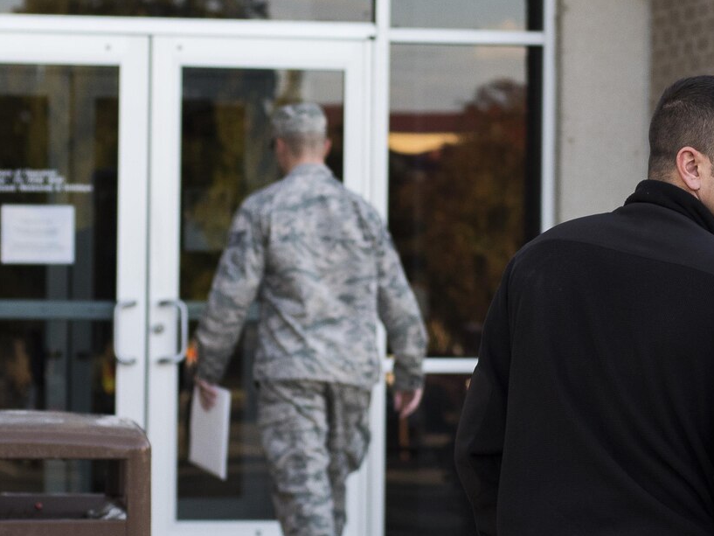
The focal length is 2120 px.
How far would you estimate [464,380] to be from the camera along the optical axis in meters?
10.9

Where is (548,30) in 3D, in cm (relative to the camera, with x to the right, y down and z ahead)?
(99, -123, 1104)

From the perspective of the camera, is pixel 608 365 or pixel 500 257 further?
pixel 500 257

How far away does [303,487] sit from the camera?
27.6 ft

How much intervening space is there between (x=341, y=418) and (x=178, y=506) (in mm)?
2337

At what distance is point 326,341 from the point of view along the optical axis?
844 cm

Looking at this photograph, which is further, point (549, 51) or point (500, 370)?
point (549, 51)

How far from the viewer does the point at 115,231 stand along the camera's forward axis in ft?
34.8

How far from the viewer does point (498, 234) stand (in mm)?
11041

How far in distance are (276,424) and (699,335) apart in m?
5.20

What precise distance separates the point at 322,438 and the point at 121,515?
139 inches

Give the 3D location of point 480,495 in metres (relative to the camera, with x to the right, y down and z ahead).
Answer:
(0.22, 0.40, 3.74)

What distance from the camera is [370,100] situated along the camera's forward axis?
1090 centimetres

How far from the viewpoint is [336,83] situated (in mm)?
10888

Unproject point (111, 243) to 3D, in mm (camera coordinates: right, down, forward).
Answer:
(-1227, -121, 10611)

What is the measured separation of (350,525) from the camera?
10.9 metres

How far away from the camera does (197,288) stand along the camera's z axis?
10.7m

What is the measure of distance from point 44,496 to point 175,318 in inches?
211

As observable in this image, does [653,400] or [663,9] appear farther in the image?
[663,9]

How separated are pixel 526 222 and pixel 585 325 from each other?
7619 millimetres

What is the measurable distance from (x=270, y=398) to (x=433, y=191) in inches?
107
